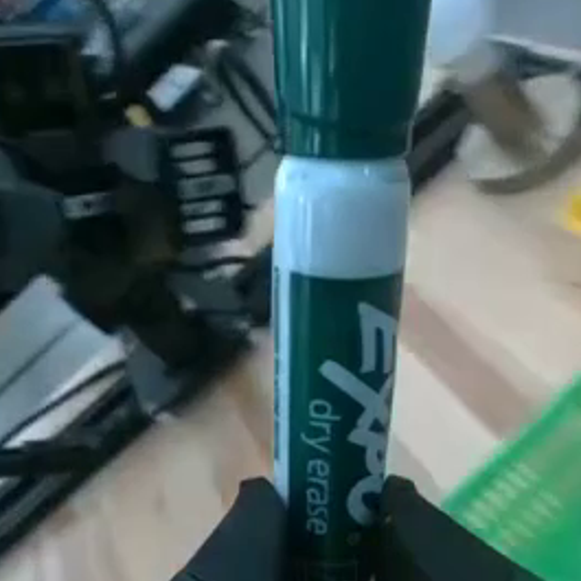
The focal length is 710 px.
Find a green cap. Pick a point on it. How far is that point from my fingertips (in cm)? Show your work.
Where the fingertips would meet: at (329, 504), depth ≈ 10.9 cm
Green cap: at (351, 27), depth ≈ 7.0 cm
Ahead = object depth - fingertip depth = 7.0 - 10.9 = -3.9 cm
Right of the fingertips ≈ -0.1 cm
Down from the fingertips ≈ -5.4 cm
Distance = √(ahead² + right² + down²) = √((-3.9)² + (-0.1)² + (-5.4)²) = 6.7 cm
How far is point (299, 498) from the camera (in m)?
0.09
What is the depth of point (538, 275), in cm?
46.7
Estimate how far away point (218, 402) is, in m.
0.60
